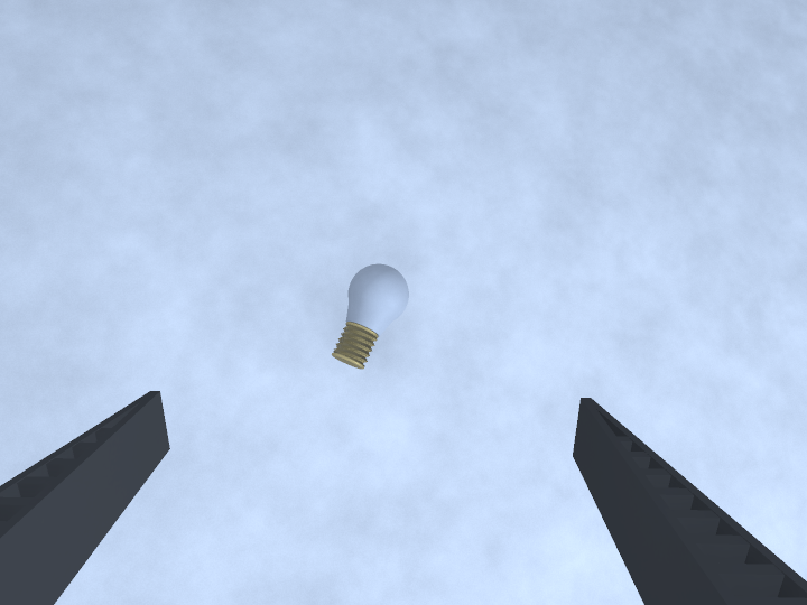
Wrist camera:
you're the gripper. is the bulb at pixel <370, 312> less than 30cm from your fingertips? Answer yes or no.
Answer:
Yes.
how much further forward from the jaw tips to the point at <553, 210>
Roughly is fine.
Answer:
Along the gripper's pointing direction, the point at <553, 210> lies ahead of the fingertips by 31cm.
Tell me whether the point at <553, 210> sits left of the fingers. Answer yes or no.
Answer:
No.
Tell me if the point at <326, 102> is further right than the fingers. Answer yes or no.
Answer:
No.
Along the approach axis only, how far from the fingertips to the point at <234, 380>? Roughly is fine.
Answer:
The point at <234, 380> lies ahead of the gripper tips, along the gripper axis, by 20cm.
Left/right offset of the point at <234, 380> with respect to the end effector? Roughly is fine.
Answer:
Taken left-right from the claw, the point at <234, 380> is located 11cm left.
